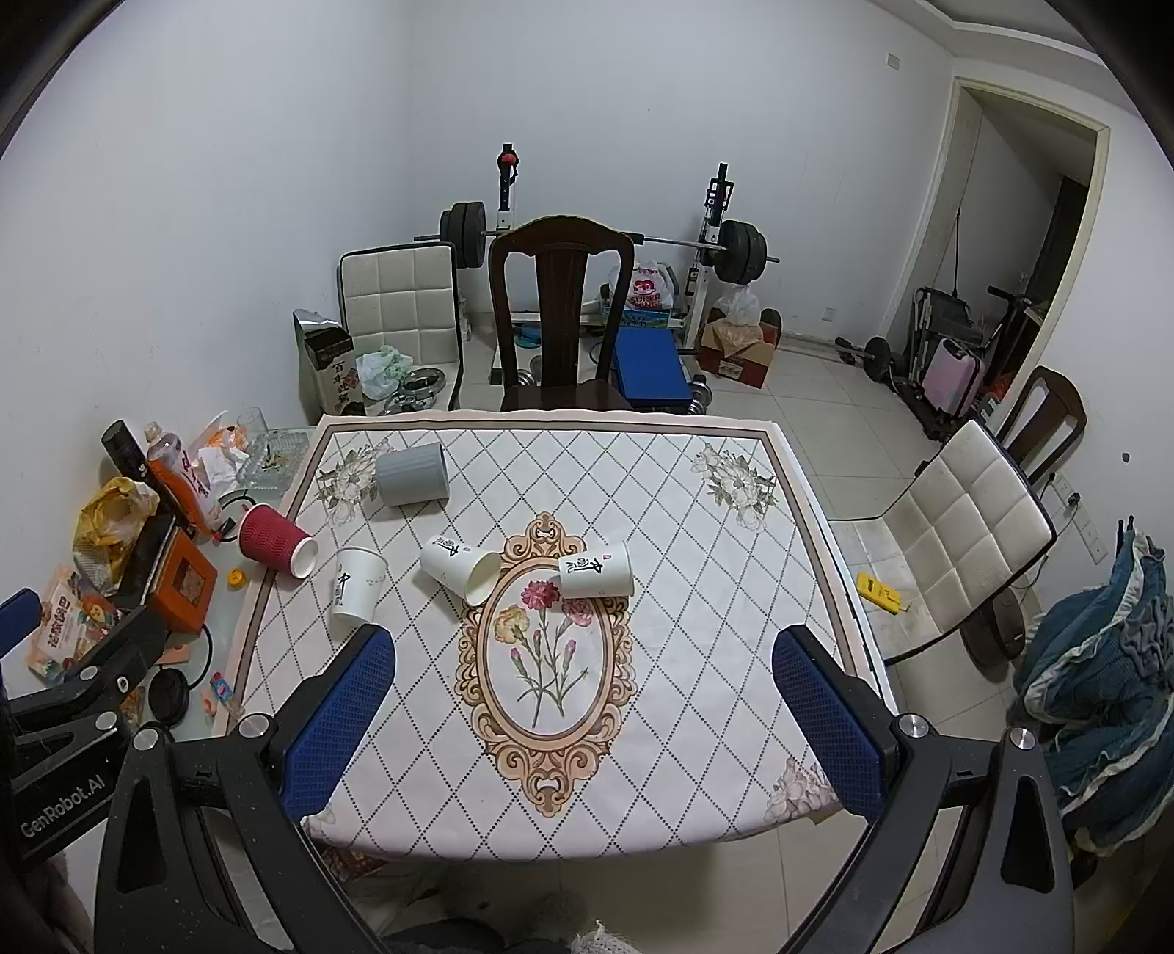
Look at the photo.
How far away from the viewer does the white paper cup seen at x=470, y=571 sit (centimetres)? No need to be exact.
51 cm.
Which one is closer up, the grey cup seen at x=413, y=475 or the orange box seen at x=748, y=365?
The grey cup.
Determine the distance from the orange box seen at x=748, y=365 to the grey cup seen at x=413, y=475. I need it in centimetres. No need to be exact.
198 cm.
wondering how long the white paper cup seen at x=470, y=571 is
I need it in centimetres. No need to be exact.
10 cm.
